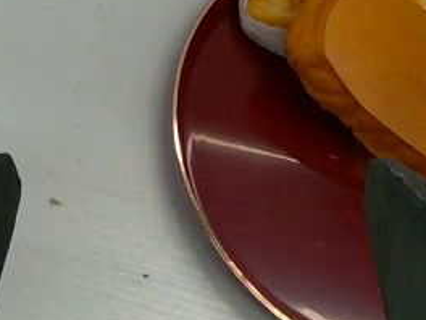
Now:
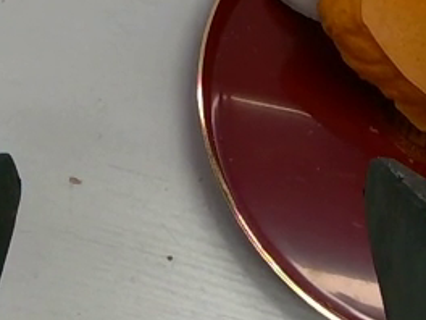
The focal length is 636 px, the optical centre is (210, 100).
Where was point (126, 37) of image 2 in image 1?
[104, 68]
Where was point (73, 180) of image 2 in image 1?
[53, 201]
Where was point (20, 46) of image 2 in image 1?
[2, 73]
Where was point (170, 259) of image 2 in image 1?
[145, 277]
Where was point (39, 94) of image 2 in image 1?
[21, 119]
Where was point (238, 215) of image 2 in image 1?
[211, 234]
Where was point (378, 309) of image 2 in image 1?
out of view
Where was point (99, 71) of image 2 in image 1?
[78, 99]
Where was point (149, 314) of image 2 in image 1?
out of view
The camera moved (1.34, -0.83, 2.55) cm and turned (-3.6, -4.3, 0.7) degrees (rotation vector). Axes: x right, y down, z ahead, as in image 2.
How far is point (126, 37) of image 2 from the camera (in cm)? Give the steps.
Match in image 1: (104, 68)
Lens distortion: small
Without the rotation = (104, 68) rotated by (3.6, 4.3, -0.7) degrees = (152, 29)
Shift in x = 152 - 126 = 26 px
Pixels from centre = 152 - 210 = -58 px
Depth = (focal length * move right - pixels from centre * move ahead) / shift = (636 * 1.34 - (-58) * 2.55) / 26 = (852.24 - (-147.9)) / 26 = 1000.14 / 26 = 38.5 cm
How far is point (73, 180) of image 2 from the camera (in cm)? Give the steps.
Match in image 1: (53, 201)
Lens distortion: small
Without the rotation = (53, 201) rotated by (3.6, 4.3, -0.7) degrees = (105, 161)
Shift in x = 105 - 73 = 32 px
Pixels from centre = 105 - 210 = -105 px
Depth = (focal length * move right - pixels from centre * move ahead) / shift = (636 * 1.34 - (-105) * 2.55) / 32 = (852.24 - (-267.75)) / 32 = 1119.99 / 32 = 35.0 cm
